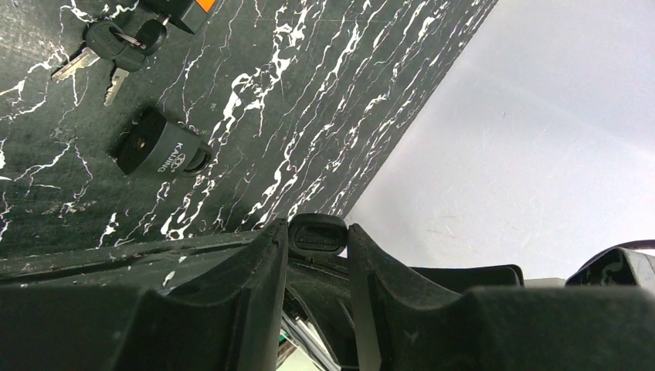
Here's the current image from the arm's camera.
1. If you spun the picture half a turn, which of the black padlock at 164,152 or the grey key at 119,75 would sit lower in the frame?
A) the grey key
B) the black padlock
A
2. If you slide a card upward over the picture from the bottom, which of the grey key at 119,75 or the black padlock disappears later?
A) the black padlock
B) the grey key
B
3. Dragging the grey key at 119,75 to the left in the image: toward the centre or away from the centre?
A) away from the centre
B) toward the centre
A
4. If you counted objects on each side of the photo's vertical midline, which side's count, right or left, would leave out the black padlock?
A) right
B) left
A
